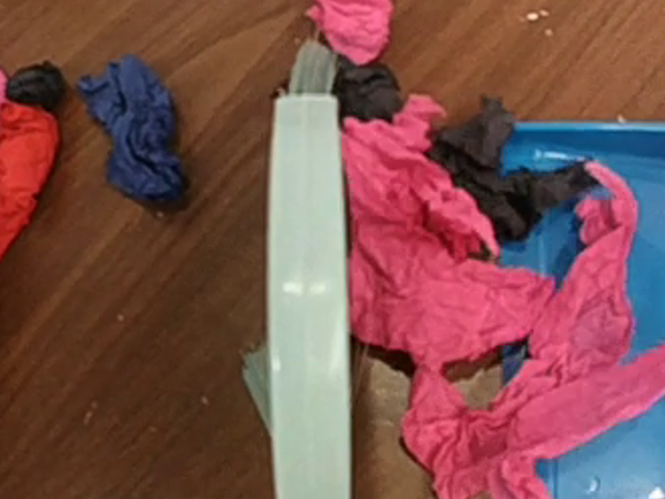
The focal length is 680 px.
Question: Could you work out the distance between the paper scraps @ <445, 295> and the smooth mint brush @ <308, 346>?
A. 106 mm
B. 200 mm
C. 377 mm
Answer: A

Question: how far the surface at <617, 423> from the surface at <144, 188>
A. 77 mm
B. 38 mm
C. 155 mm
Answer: C

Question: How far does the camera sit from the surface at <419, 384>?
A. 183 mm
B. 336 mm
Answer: A

